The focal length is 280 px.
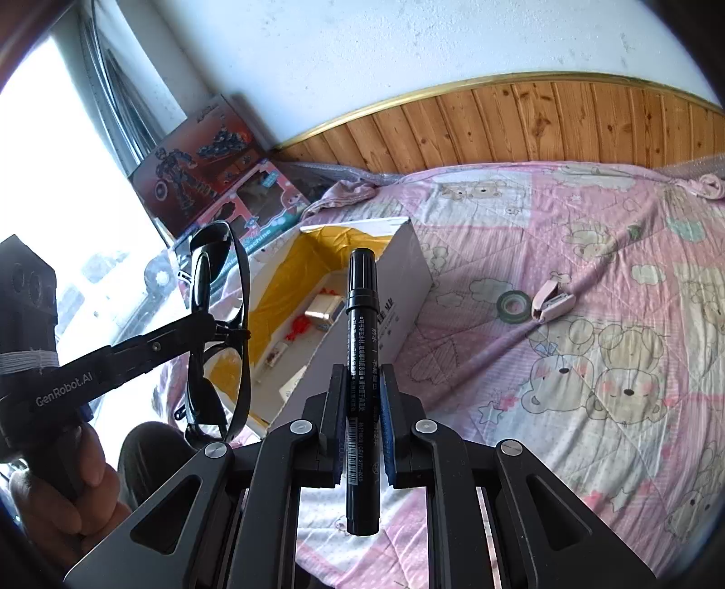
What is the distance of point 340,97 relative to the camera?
611mm

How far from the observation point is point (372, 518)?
0.09 metres

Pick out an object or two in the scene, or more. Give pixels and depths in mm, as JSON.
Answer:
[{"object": "pink stapler", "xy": [553, 300], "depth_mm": 280}, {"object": "green tape roll", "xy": [512, 306], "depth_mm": 319}, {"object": "black marker", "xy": [360, 318], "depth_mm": 126}, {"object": "bedspread", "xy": [589, 362], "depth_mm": 225}, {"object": "box", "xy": [403, 271], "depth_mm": 343}]

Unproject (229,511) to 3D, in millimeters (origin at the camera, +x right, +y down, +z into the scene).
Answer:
(-35, 57, 53)

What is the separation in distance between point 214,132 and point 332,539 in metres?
1.08

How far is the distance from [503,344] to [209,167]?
3.221ft

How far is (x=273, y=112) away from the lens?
0.74 meters

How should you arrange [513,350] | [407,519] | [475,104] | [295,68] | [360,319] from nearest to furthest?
[360,319], [407,519], [513,350], [475,104], [295,68]

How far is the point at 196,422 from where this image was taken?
133 millimetres

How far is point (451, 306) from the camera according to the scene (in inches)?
14.84

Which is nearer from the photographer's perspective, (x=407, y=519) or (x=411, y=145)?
(x=407, y=519)

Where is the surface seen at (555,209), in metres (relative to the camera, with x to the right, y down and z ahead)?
(0.360, -0.165, 0.398)

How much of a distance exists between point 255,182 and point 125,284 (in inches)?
166.62

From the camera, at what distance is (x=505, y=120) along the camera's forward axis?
46.4 cm

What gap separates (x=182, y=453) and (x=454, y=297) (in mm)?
472

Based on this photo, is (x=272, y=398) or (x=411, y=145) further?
(x=411, y=145)

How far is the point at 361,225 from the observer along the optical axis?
403 millimetres

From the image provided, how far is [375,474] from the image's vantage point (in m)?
0.10
